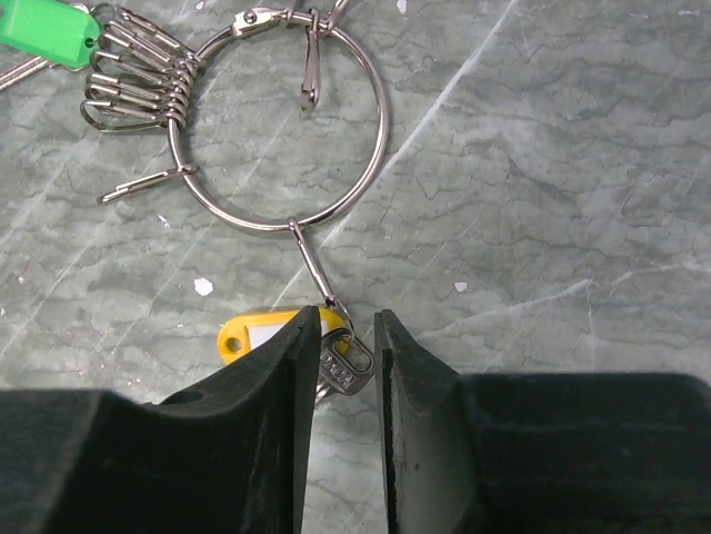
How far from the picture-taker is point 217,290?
0.17 metres

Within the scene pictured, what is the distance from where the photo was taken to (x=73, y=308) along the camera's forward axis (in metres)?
0.17

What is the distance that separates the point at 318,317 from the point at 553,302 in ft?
0.28

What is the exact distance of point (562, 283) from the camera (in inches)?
6.23

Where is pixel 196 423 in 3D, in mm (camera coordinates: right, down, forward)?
(-20, 19, 51)

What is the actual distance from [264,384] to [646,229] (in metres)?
0.15

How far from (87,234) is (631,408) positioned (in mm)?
190

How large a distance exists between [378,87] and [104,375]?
0.503 ft

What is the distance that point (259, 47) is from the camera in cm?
16.8

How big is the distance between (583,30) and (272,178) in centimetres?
12.8

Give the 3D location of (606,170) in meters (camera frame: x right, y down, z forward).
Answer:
(0.088, -0.034, 0.158)

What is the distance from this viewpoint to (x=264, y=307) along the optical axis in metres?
0.17

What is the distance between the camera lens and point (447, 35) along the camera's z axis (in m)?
0.16

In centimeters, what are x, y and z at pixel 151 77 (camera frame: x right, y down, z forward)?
(-8.3, -7.3, 17.0)

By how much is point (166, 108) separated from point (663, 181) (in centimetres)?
18.8

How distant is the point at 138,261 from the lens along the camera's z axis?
0.557ft

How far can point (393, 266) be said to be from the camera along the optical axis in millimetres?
163

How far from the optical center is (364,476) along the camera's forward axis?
0.16 metres
